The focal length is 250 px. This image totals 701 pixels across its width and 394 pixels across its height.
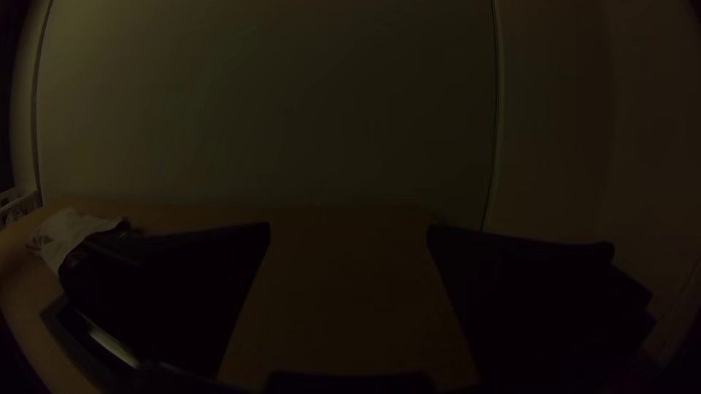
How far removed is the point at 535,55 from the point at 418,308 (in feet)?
2.252

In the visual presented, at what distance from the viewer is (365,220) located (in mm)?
495

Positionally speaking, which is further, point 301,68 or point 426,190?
point 426,190

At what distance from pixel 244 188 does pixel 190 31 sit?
438 mm

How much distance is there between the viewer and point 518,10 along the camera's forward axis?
0.502 metres

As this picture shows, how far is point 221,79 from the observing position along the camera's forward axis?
0.520m

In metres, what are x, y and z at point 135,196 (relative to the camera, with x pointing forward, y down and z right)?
(0.523, 0.087, -0.614)

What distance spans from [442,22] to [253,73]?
50.6 centimetres

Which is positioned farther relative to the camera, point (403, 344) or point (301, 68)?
point (301, 68)

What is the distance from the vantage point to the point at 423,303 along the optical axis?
0.253m

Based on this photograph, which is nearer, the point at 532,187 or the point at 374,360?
the point at 374,360

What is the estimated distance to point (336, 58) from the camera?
55.0 centimetres

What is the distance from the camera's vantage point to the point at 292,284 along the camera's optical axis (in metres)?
0.288

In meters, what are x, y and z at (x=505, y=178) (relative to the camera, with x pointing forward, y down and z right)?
(0.644, 0.035, 0.466)

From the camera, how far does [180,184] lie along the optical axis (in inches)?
21.37

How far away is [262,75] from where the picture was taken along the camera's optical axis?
0.533 m

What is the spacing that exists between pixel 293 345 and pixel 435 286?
0.189 m

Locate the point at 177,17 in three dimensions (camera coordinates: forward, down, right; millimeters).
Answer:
(464, -401, -459)

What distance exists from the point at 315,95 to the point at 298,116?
2.45 inches

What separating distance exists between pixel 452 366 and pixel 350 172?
0.480 meters

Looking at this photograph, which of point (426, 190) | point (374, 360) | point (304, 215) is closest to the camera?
point (374, 360)

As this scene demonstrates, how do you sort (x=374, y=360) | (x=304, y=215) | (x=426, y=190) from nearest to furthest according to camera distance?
(x=374, y=360) → (x=304, y=215) → (x=426, y=190)

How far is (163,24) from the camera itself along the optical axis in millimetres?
460
